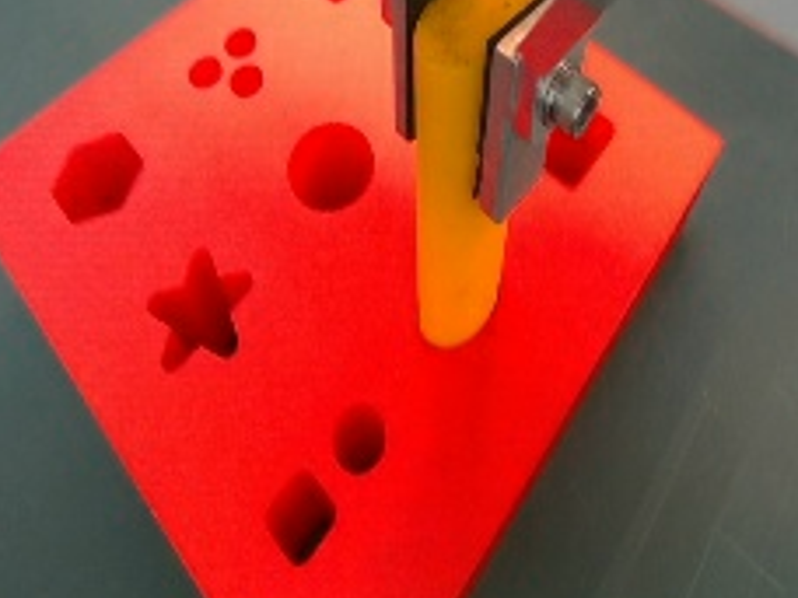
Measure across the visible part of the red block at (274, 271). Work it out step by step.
Physical span ≈ 23.5 cm
Opposite edges: (31, 122), (553, 443)
Span in the image = √((553 - 31)² + (443 - 122)²) = 613 px
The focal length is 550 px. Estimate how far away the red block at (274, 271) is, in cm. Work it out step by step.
Distance from the camera = focal length · physical span / span in the image = 550 · 23.5 / 613 = 21.1 cm
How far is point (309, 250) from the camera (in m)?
0.207
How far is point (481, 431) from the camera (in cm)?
17.9
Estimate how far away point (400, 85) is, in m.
0.144
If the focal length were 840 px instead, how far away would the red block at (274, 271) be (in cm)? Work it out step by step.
Distance from the camera = focal length · physical span / span in the image = 840 · 23.5 / 613 = 32.2 cm
